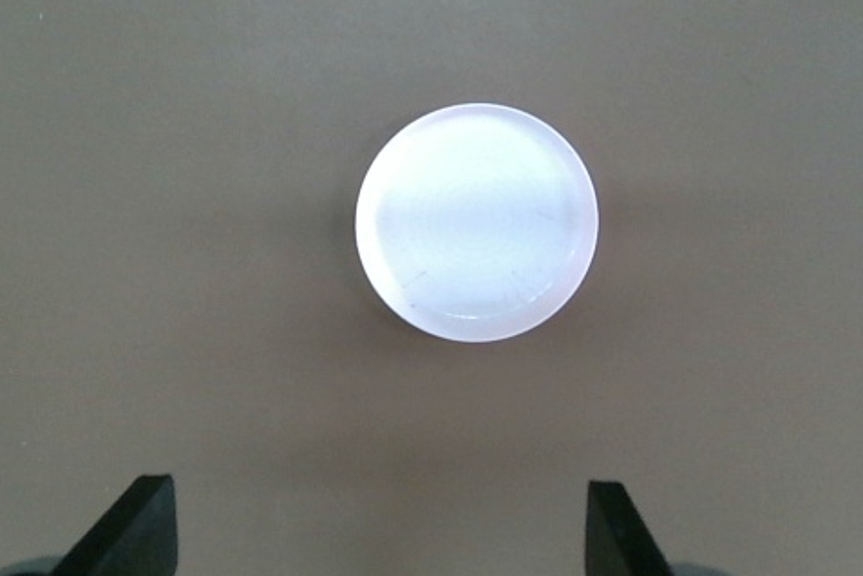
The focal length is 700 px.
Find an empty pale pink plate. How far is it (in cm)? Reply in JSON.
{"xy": [476, 221], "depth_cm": 54.5}
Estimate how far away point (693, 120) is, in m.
0.54
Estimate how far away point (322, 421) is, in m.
0.58
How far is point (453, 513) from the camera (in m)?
0.60
